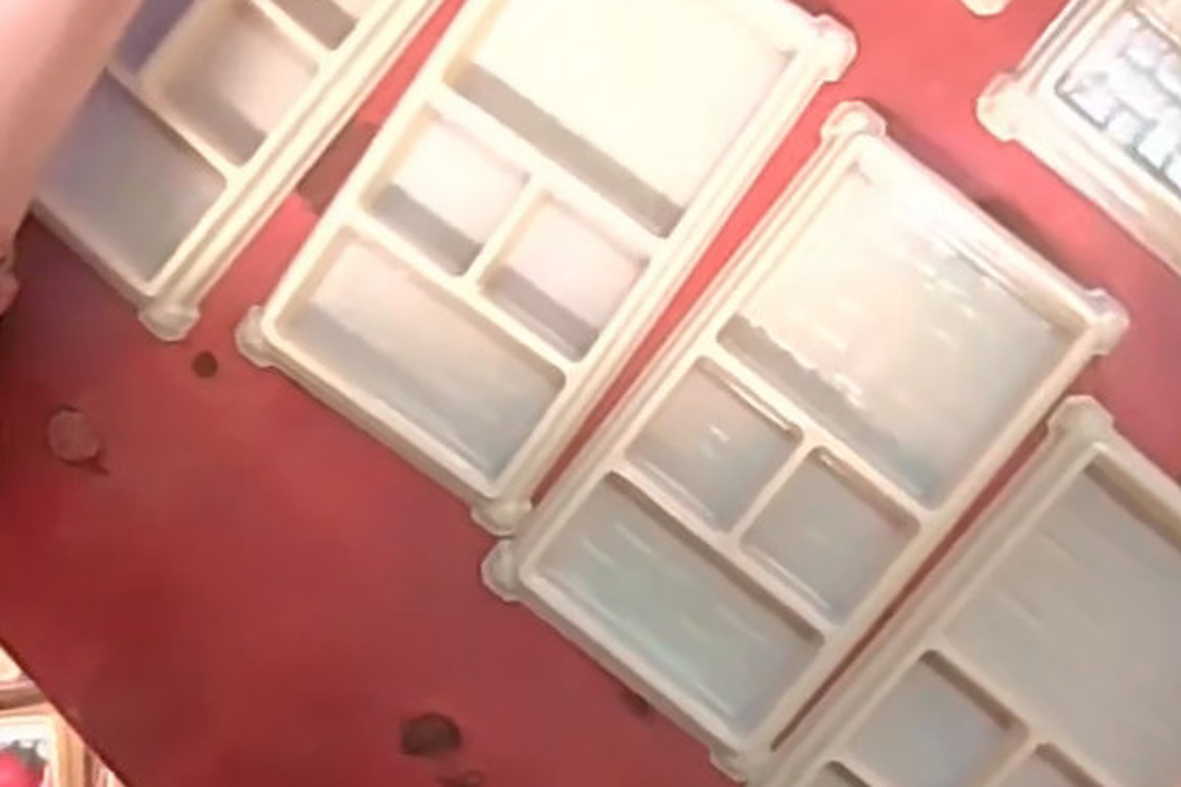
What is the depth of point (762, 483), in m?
0.282
